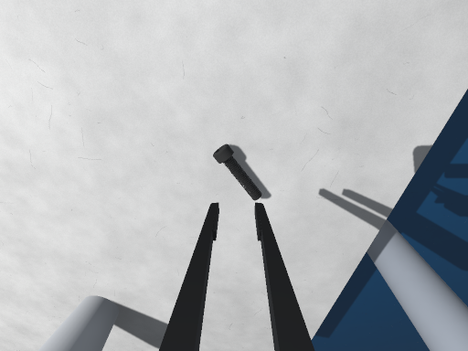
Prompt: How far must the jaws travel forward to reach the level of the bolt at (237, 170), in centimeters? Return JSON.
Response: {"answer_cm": 6.9}

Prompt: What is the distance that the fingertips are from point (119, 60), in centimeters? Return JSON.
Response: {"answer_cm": 13.9}

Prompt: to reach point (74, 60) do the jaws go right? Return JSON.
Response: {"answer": false}

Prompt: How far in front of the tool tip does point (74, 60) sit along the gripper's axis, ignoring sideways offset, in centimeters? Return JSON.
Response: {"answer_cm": 9.5}

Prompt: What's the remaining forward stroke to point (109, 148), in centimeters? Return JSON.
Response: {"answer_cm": 9.0}

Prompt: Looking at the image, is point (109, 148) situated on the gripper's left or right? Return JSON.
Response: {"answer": "left"}

